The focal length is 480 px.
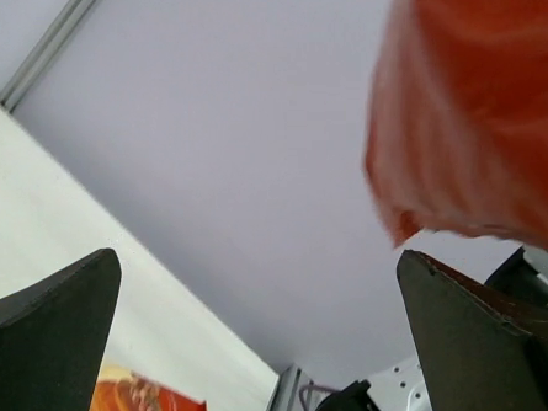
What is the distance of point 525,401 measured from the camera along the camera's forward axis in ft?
0.272

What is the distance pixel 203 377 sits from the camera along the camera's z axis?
62.2cm

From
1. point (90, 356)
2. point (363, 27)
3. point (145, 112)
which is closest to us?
point (90, 356)

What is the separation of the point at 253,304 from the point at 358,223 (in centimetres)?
23.8

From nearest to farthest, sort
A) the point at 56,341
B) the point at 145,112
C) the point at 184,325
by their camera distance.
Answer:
1. the point at 56,341
2. the point at 184,325
3. the point at 145,112

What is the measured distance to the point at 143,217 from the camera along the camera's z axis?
2.897 ft

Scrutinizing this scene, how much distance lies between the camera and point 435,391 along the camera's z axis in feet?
0.410

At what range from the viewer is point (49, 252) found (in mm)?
584

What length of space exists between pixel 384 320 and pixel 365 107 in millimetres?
367

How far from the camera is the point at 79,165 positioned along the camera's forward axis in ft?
2.944

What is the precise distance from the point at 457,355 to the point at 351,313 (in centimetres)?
75.0

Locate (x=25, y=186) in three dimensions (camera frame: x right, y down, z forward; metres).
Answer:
(-0.350, -0.027, 0.668)

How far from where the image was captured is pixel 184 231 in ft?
2.865

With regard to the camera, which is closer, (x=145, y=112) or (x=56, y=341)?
(x=56, y=341)

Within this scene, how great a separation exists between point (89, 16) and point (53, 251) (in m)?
0.502

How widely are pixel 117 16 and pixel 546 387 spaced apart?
0.937m

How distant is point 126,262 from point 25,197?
0.542ft

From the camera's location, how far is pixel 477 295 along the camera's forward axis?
0.353 feet

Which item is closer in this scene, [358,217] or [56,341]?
[56,341]

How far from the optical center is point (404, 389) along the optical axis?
522mm

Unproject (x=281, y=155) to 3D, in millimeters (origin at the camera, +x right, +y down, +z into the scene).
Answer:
(13, -87, 837)

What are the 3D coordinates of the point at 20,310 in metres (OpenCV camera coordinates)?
(-0.051, 0.021, 0.095)
